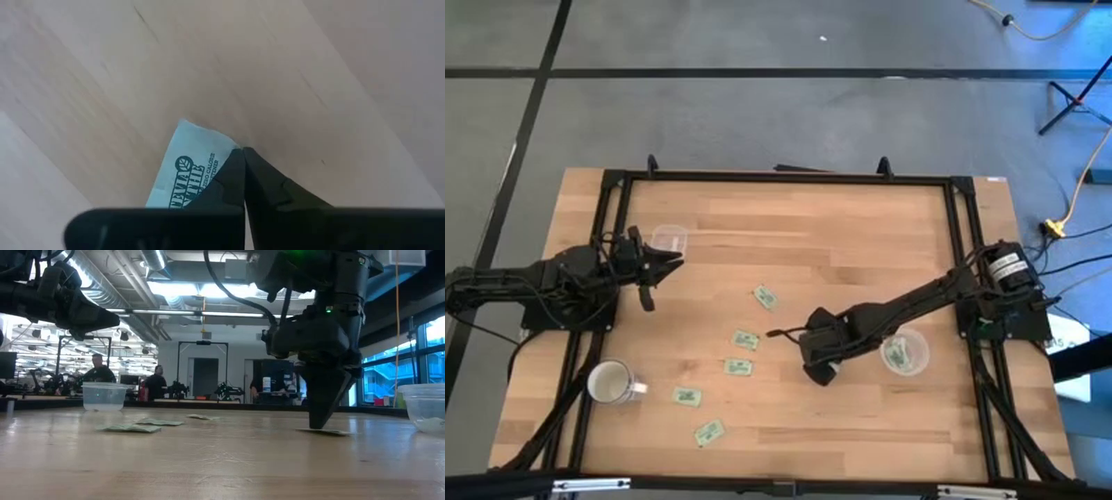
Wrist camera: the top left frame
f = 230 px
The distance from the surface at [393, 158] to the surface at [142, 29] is 11.0 cm.
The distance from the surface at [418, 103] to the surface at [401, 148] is 1.8 cm.
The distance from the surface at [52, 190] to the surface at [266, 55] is 10.4 cm.
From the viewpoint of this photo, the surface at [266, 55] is 8.1 cm away.
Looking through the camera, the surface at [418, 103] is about 8.5 cm away.
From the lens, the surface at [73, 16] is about 7.7 cm away.
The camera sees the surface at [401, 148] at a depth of 9.0 cm.
